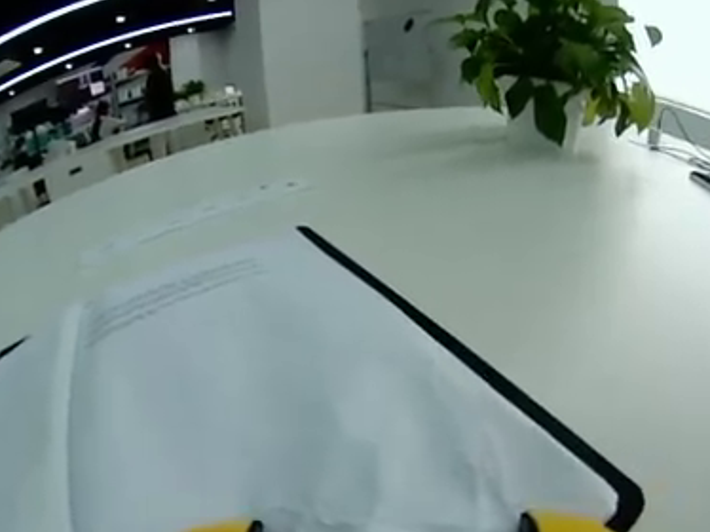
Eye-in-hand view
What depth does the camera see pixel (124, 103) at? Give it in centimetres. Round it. About 376 cm.
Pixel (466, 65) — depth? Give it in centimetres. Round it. About 68 cm.
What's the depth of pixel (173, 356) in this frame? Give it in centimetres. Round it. About 19 cm.
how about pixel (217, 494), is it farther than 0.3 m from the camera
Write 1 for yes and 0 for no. 0
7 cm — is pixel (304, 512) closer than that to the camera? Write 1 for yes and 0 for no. 0
